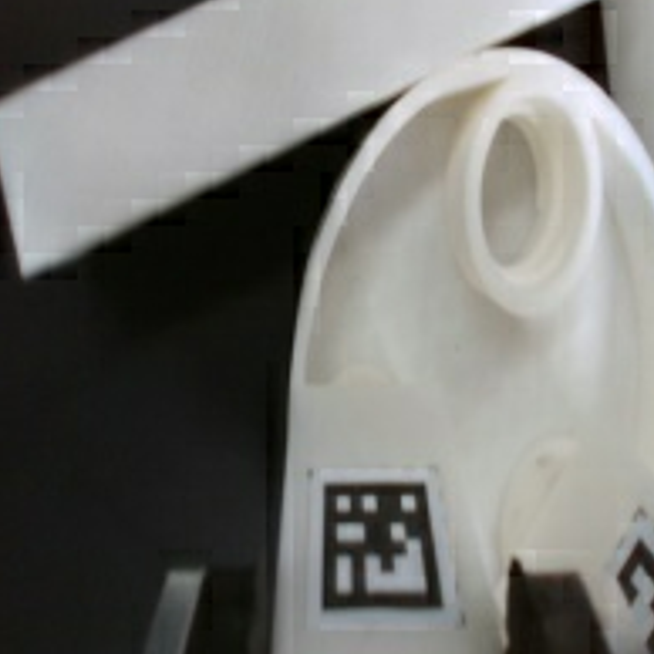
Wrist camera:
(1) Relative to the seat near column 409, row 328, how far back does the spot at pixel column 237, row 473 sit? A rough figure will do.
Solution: approx. 3 centimetres
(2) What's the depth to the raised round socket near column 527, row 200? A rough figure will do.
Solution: approx. 15 centimetres
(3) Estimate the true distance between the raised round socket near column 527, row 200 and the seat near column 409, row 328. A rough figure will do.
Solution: approx. 5 centimetres
